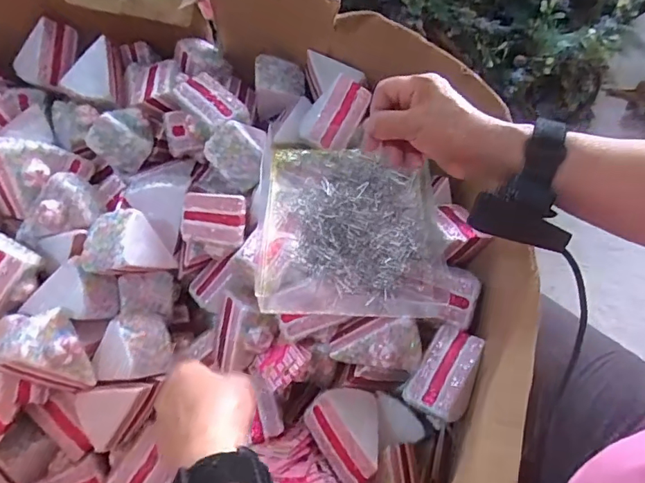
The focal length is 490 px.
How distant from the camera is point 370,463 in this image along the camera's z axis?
0.457m

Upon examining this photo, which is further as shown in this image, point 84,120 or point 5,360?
point 84,120

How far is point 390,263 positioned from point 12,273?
38.1cm

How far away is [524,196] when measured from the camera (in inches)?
13.65

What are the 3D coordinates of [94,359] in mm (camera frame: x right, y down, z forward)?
(-233, 122, 524)

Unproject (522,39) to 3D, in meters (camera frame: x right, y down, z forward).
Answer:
(0.565, -0.569, 1.347)

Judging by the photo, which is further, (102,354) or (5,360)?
(102,354)

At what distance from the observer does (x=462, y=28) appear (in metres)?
1.317

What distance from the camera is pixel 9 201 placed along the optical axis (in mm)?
575

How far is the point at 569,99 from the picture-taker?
1362 millimetres

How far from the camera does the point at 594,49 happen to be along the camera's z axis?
122.0 cm

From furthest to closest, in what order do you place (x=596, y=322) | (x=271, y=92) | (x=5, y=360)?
1. (x=596, y=322)
2. (x=271, y=92)
3. (x=5, y=360)

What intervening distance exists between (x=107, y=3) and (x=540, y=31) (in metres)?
1.173

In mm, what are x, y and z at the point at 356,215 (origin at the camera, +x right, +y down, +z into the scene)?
(35, -26, 488)

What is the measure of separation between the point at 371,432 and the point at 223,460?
234 millimetres

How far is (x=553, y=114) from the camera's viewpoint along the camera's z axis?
4.457ft

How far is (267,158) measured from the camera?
54.1 cm

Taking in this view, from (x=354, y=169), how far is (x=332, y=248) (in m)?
0.100

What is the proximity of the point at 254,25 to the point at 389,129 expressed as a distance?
13.32 inches

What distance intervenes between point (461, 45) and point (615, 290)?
0.778 m

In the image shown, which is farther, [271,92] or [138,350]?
[271,92]

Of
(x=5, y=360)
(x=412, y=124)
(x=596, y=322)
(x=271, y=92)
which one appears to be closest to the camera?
(x=412, y=124)

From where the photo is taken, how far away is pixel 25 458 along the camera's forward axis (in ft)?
1.755
